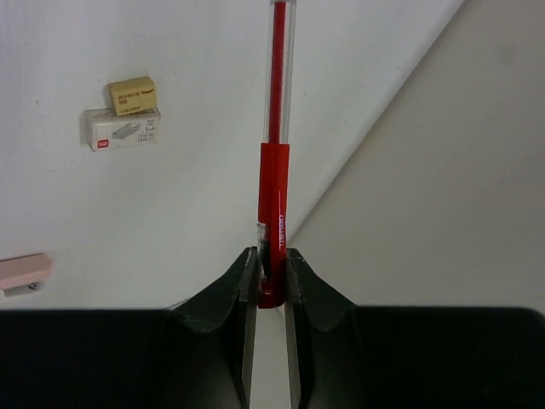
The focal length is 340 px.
So how far away from us is pixel x=41, y=85 in this picture (cm)? Just the number. -> 21.9
So how much further back is pixel x=222, y=70 than the red pen @ x=277, y=146, then (cm)? Just the number. -> 17.9
Camera-to-cream eraser @ x=132, y=92 range (cm)? Just the number. -> 25.0
What's the straight distance from the red pen @ x=277, y=146 over to pixel x=247, y=95 (cm)? Just the number. -> 24.0
